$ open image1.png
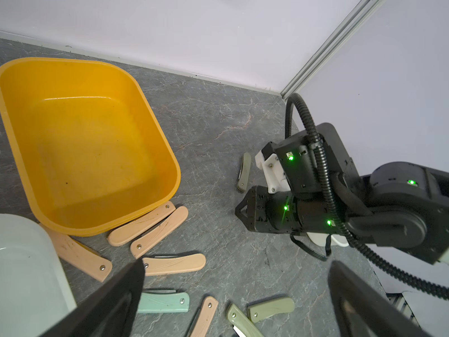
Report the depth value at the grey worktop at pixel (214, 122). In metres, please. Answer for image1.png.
0.478
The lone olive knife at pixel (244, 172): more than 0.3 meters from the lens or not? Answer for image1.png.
Yep.
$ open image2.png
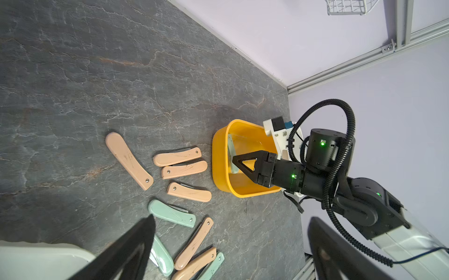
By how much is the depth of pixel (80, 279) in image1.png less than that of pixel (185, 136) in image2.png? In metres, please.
0.102
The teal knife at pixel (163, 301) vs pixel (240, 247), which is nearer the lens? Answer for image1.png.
teal knife at pixel (163, 301)
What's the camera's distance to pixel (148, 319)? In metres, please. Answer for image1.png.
0.249
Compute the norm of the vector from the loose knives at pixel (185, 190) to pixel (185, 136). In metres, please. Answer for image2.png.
0.103
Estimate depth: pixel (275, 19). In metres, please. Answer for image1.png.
0.504
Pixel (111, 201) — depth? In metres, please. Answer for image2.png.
0.233
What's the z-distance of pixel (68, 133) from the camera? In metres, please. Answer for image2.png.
0.213
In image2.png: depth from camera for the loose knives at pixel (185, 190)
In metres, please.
0.308
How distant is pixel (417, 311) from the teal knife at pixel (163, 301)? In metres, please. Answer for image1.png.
0.715
